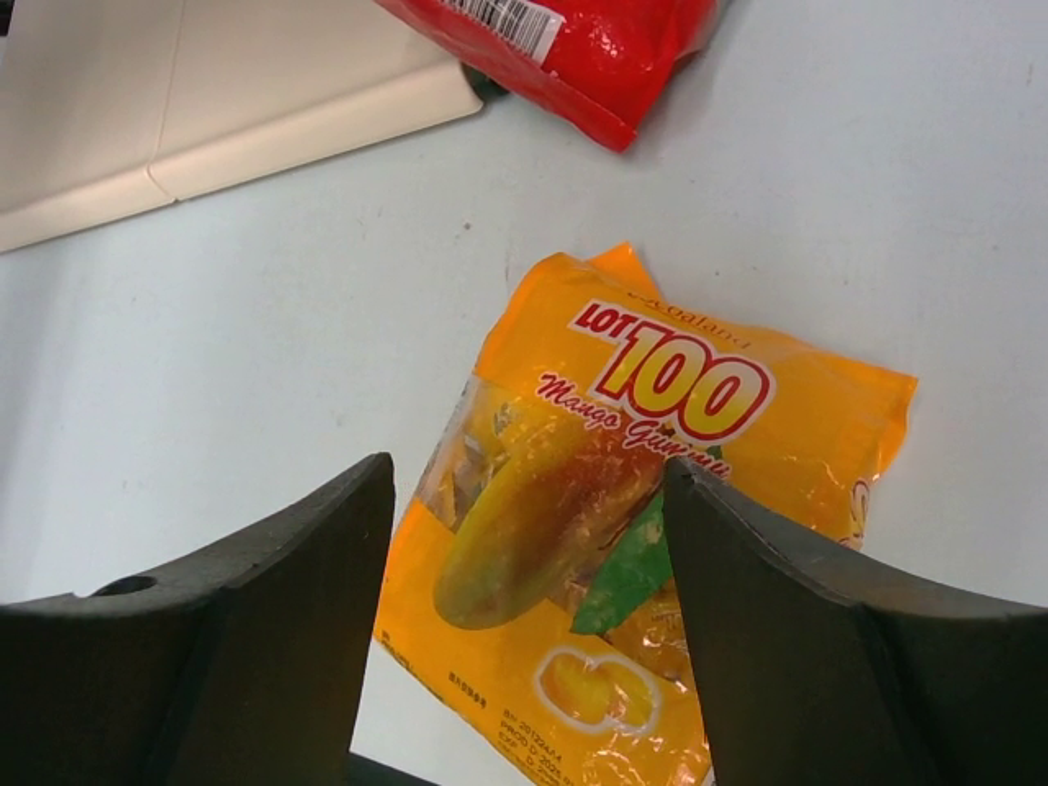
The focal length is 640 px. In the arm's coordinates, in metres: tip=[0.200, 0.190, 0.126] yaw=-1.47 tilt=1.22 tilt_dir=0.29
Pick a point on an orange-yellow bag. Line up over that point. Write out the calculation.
Orange-yellow bag: pixel (529, 605)
Spot straight below the gripper: (601, 494)
Offset right in the image ≈ -0.022 m
Offset up in the image ≈ -0.031 m
Image right, in the arm's axes = (cos(yaw), sin(yaw)) = (cos(-1.47), sin(-1.47)) = (0.101, -0.995)
Image up, in the arm's axes = (-sin(yaw), cos(yaw)) = (0.995, 0.101)
Move = offset right × image right + offset up × image up = -0.022 × (0.101, -0.995) + (-0.031) × (0.995, 0.101) = (-0.033, 0.019) m
Target = tip + move = (0.200, 0.190) + (-0.033, 0.019) = (0.167, 0.209) m
Length of the move = √((-0.033)² + 0.019²) = 0.038 m
Lined up already (within 0.02 m)? 0.038 ≥ 0.02, so no
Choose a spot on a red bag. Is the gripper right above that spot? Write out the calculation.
Red bag: pixel (591, 61)
Spot straight below the gripper: (601, 494)
Offset right in the image ≈ 0.001 m
Offset up in the image ≈ 0.163 m
Image right, in the arm's axes = (cos(yaw), sin(yaw)) = (cos(-1.47), sin(-1.47)) = (0.101, -0.995)
Image up, in the arm's axes = (-sin(yaw), cos(yaw)) = (0.995, 0.101)
Move = offset right × image right + offset up × image up = 0.001 × (0.101, -0.995) + 0.163 × (0.995, 0.101) = (0.162, 0.015) m
Target = tip + move = (0.200, 0.190) + (0.162, 0.015) = (0.362, 0.205) m
Length of the move = √(0.162² + 0.015²) = 0.163 m
Lined up (within 0.02 m)? 0.163 ≥ 0.02, so no
